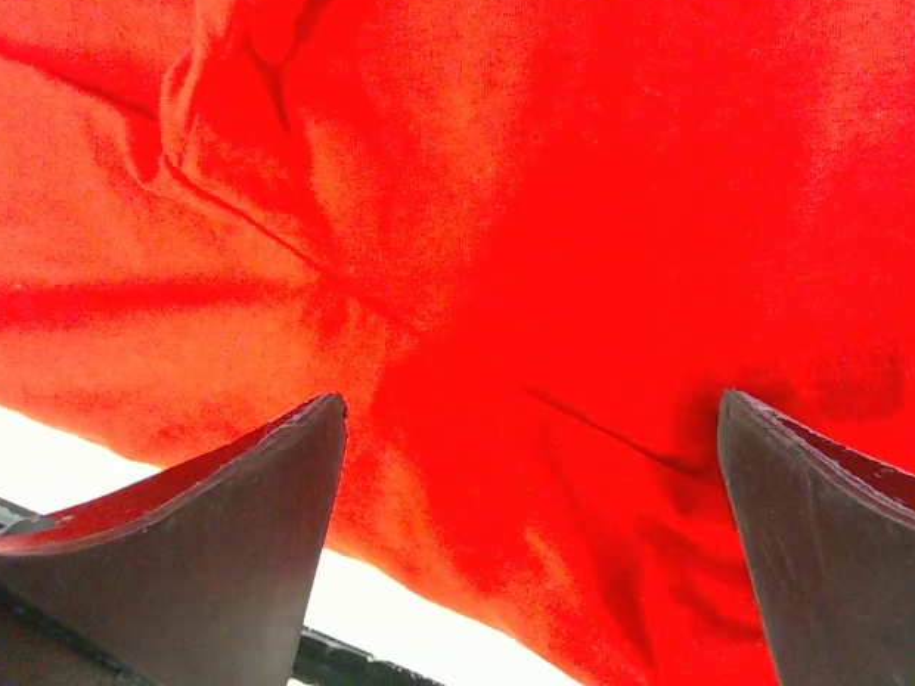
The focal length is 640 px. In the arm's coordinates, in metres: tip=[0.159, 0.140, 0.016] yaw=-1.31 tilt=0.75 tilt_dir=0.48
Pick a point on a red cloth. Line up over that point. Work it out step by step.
Red cloth: pixel (523, 207)
Going straight down, the gripper lands at: (540, 396)
Offset right in the picture ≈ -0.003 m
Offset up in the picture ≈ 0.046 m
Picture right, in the arm's axes = (cos(yaw), sin(yaw)) = (cos(-1.31), sin(-1.31)) = (0.258, -0.966)
Picture up, in the arm's axes = (-sin(yaw), cos(yaw)) = (0.966, 0.258)
Move = offset right × picture right + offset up × picture up = -0.003 × (0.258, -0.966) + 0.046 × (0.966, 0.258) = (0.044, 0.015) m
Goal = tip + move = (0.159, 0.140) + (0.044, 0.015) = (0.203, 0.155) m
Length of the move = √(0.044² + 0.015²) = 0.046 m
Lined up already (within 0.02 m)? 0.046 ≥ 0.02, so no
